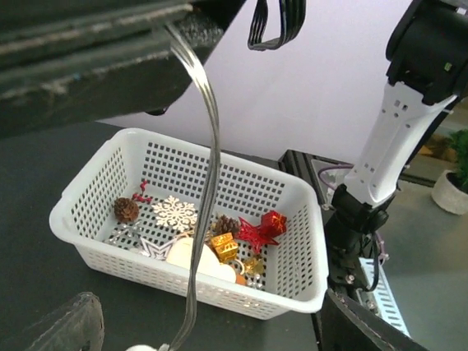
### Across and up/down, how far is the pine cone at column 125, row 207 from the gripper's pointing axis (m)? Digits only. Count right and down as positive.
(-0.140, 0.157)

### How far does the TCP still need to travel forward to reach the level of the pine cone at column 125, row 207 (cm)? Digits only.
37.3

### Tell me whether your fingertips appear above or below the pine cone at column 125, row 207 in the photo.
below

